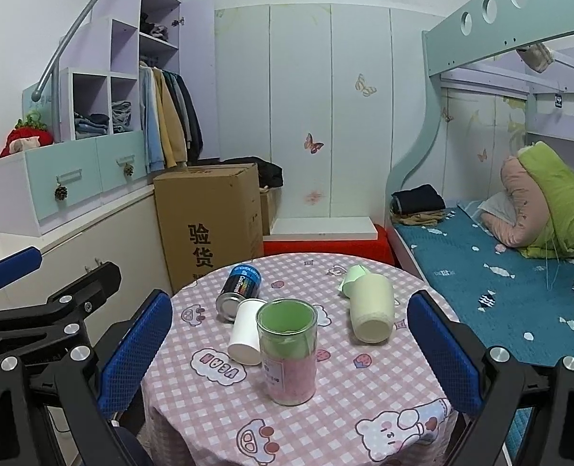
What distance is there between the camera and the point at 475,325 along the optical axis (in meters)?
0.792

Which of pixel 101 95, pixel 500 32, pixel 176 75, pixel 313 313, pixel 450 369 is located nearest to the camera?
pixel 450 369

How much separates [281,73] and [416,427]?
73.65 inches

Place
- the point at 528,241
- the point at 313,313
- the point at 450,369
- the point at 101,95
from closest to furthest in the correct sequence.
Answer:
the point at 450,369
the point at 313,313
the point at 101,95
the point at 528,241

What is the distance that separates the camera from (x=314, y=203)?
76.72 inches

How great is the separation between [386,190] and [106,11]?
6.837 feet

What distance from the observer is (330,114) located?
1730mm

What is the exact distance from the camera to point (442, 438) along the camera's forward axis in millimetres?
270

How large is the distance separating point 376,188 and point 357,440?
1.760 m

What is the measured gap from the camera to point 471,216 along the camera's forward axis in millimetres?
1668

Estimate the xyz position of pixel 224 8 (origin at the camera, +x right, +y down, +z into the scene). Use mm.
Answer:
(-426, -1490, 1515)

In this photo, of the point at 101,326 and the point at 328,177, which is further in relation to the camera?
the point at 328,177

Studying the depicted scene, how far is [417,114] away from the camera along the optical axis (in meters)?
1.662

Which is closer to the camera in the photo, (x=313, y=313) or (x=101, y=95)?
(x=313, y=313)

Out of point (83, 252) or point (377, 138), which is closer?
point (83, 252)

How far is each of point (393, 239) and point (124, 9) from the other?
81.52 inches

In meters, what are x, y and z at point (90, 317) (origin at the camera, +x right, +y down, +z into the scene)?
(-0.695, 0.315, 0.845)

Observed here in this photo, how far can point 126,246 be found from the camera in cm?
109.7

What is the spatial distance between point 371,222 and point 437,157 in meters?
0.636

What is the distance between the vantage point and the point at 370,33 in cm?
150.3

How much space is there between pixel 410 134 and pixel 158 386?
1.886 metres

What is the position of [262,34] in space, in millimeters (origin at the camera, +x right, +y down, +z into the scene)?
(-161, -1266, 1571)

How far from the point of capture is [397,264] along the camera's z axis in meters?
1.636
